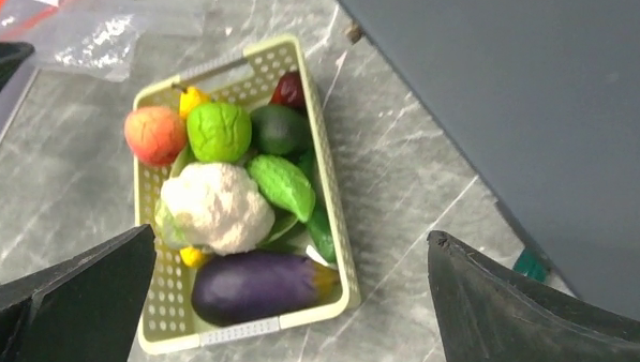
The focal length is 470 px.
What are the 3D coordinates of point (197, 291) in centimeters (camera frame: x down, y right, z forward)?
(10.7, -11.8, 44.5)

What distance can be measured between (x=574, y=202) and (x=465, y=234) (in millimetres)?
302

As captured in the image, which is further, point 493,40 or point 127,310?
point 493,40

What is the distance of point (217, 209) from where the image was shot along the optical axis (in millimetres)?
416

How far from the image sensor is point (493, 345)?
0.096 m

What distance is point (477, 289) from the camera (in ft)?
0.342

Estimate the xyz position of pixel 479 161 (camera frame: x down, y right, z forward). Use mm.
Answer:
(-7, 59, 175)

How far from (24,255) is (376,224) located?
49.0cm

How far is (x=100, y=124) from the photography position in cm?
65.5

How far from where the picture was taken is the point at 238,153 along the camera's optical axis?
1.565 ft

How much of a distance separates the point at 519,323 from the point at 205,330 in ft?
1.532

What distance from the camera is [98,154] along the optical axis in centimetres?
63.8

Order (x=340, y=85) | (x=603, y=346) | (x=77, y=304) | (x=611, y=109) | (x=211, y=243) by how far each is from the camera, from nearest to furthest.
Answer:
(x=603, y=346), (x=77, y=304), (x=611, y=109), (x=211, y=243), (x=340, y=85)

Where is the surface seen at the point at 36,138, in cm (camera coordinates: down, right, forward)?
(-6.4, -43.0, 68.8)

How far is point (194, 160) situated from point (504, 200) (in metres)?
0.392

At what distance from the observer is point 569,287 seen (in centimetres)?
15.4

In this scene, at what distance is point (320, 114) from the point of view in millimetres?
500

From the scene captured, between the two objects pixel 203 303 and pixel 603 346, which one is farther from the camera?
pixel 203 303

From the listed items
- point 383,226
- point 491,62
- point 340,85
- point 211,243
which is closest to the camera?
point 491,62

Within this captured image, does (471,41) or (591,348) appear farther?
(471,41)

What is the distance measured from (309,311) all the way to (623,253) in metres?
0.275

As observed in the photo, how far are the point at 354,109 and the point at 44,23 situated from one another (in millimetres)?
456

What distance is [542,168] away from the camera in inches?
6.50
